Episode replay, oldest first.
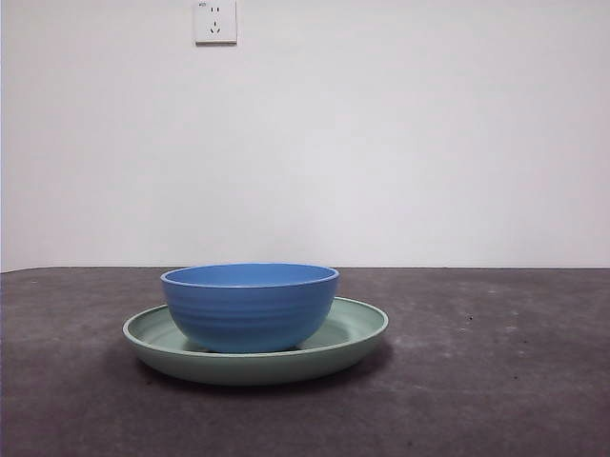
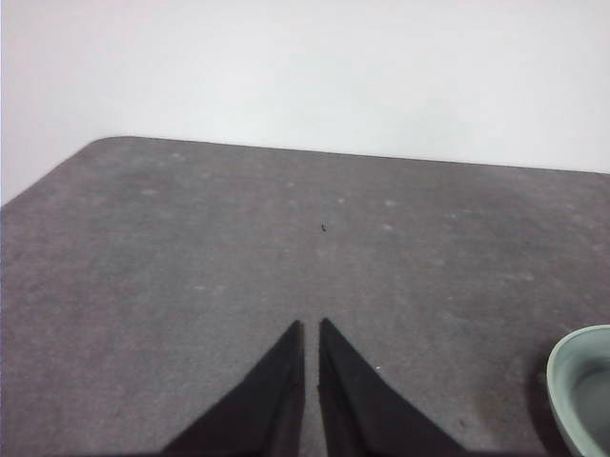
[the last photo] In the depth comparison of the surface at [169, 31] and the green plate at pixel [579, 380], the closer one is the green plate at pixel [579, 380].
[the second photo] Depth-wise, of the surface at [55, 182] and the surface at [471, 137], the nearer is the surface at [55, 182].
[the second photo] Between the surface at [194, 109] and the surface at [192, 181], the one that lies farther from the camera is the surface at [194, 109].
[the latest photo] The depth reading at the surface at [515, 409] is 28 centimeters.
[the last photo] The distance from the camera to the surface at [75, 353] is 29 centimeters.
